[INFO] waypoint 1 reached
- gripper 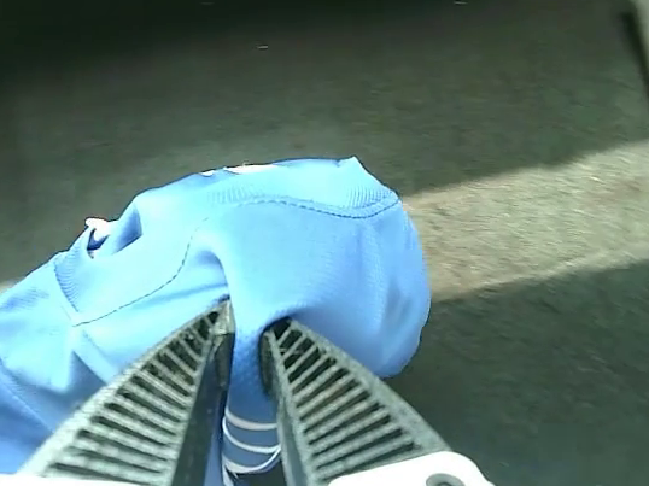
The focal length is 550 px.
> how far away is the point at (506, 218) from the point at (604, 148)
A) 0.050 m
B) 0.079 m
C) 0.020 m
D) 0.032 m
B
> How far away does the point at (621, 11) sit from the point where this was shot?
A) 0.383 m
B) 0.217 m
A
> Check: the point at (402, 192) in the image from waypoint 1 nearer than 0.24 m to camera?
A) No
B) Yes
A
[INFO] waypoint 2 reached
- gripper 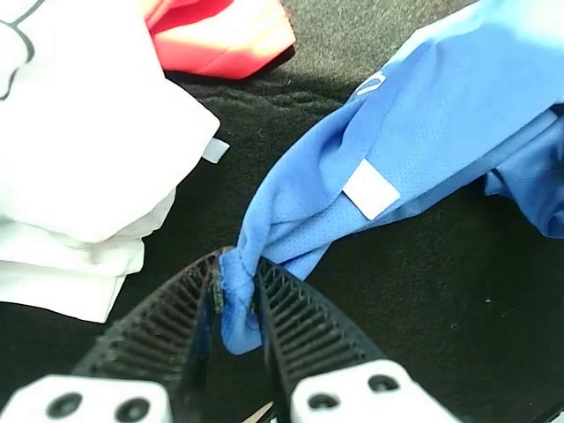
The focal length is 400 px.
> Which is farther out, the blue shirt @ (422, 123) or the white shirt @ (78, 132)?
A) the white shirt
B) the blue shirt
A
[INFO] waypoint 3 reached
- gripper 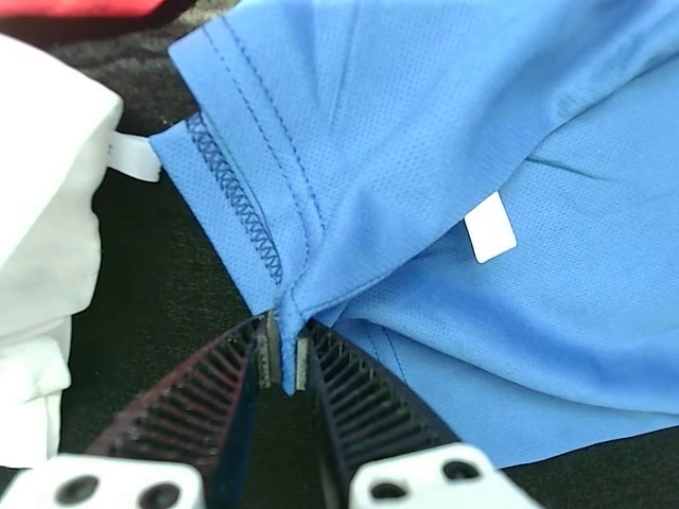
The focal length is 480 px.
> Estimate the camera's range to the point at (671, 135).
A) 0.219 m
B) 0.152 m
B
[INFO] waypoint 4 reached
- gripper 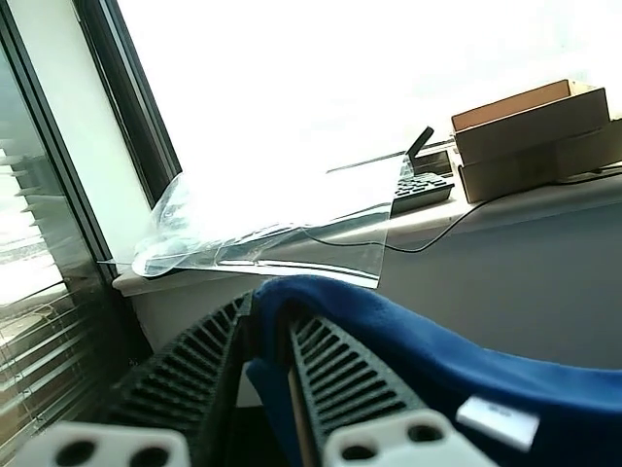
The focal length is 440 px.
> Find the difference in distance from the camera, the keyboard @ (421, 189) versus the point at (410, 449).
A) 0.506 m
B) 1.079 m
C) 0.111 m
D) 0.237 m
A
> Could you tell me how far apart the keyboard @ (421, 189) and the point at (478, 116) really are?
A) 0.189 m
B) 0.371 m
A
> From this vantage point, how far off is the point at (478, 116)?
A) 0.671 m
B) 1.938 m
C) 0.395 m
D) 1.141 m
A
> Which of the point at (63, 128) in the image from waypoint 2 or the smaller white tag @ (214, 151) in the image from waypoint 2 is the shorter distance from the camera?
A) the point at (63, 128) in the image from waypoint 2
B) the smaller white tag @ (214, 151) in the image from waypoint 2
A
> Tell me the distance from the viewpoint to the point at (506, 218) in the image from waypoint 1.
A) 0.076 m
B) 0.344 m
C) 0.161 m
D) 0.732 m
B
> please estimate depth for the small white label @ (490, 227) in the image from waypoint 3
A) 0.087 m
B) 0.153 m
B
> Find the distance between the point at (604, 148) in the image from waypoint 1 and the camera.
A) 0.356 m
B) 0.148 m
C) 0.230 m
A
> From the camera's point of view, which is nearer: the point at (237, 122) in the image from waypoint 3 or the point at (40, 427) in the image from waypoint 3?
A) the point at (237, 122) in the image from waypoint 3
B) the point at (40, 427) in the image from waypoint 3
A
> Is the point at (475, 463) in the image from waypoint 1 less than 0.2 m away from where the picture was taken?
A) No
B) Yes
A
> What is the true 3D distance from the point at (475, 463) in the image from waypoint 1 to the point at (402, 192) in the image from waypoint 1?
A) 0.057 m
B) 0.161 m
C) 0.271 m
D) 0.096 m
B
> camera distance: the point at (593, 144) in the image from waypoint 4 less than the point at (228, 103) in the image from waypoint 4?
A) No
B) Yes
B
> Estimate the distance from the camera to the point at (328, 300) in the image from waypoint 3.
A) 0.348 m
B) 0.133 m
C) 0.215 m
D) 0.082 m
B
